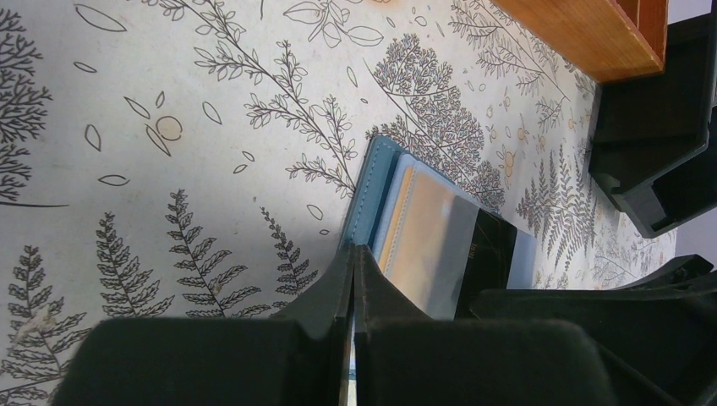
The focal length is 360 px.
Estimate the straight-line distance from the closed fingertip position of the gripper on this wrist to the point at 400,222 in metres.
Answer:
0.025

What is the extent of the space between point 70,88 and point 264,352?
0.101 meters

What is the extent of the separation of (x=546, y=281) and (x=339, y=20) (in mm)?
243

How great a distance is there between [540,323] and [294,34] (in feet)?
0.435

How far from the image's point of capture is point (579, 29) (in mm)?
243

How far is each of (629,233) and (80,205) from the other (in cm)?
50.9

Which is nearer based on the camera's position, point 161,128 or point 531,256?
point 161,128

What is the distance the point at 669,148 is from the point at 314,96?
0.971 ft

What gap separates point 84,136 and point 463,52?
18.2cm

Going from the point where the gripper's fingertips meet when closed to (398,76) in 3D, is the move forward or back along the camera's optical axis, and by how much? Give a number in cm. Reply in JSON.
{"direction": "forward", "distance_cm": 2.1}

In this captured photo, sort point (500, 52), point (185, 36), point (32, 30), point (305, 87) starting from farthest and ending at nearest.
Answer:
1. point (500, 52)
2. point (305, 87)
3. point (185, 36)
4. point (32, 30)

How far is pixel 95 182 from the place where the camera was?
98 mm

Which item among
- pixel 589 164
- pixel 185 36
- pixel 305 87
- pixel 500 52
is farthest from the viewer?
pixel 589 164

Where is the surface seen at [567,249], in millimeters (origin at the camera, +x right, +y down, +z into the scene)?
(175, 36, 305)

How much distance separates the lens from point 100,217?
9.9 centimetres

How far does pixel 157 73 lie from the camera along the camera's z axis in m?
0.106

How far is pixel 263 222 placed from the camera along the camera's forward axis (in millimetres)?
129

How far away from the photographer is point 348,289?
9.7 centimetres

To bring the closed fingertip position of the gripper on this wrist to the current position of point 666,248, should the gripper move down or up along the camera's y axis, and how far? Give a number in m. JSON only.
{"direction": "down", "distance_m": 0.045}

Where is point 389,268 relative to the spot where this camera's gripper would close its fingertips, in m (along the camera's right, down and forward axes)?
(0.015, 0.008, 0.007)

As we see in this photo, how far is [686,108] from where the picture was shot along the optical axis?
0.285 meters

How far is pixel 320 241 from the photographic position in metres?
0.145

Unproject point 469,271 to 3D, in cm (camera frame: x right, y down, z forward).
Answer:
(5.8, 3.4, 19.1)

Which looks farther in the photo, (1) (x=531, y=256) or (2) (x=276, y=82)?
(1) (x=531, y=256)

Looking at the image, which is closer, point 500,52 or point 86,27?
point 86,27

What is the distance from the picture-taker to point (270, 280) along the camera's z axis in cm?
13.2

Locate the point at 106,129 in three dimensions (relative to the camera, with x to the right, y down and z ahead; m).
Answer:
(-0.070, -0.021, 0.099)
